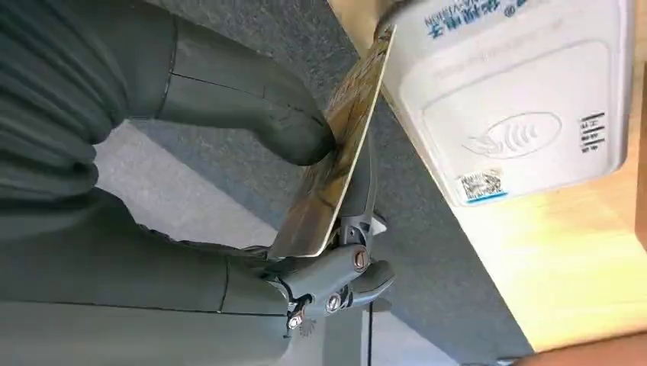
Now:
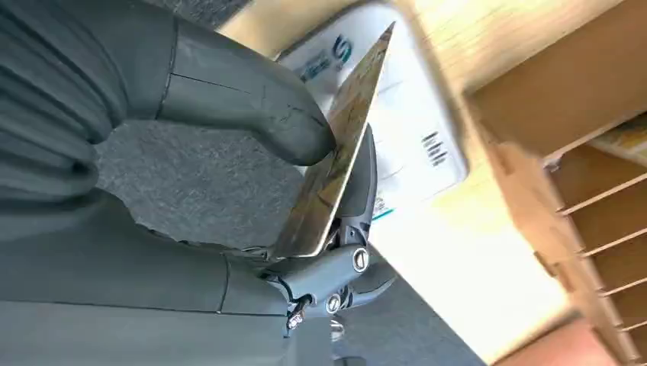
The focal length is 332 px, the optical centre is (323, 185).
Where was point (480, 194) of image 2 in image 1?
[610, 186]
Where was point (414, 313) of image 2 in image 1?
[453, 271]
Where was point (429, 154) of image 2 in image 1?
[583, 137]
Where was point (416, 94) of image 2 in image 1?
[598, 58]
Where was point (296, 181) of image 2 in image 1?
hidden
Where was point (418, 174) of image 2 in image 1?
[556, 158]
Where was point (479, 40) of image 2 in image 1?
out of view
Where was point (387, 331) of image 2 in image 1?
[422, 282]
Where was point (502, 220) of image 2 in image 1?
[624, 218]
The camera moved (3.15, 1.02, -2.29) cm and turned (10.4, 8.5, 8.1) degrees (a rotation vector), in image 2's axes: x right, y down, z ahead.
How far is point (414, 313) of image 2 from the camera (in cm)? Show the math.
In image 1: (453, 271)
Lens distortion: small
Corrected for the turn = (453, 271) rotated by (-10.4, -8.5, -8.1) degrees = (420, 316)
Disparity in x = 420 - 414 = 6 px, too small to triangulate
Depth ≈ 198.1 cm
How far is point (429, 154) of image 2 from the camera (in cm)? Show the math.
In image 1: (583, 137)
Lens distortion: small
Corrected for the turn = (583, 137) rotated by (-10.4, -8.5, -8.1) degrees = (504, 170)
Disparity in x = 504 - 429 = 75 px
Pixels from centre = 504 - 323 = 181 px
Depth = (focal length * move right - pixels from centre * move ahead) / disparity = (332 * 3.15 - 181 * (-2.29)) / 75 = (1045.8 - (-414.49)) / 75 = 1460.29 / 75 = 19.5 cm
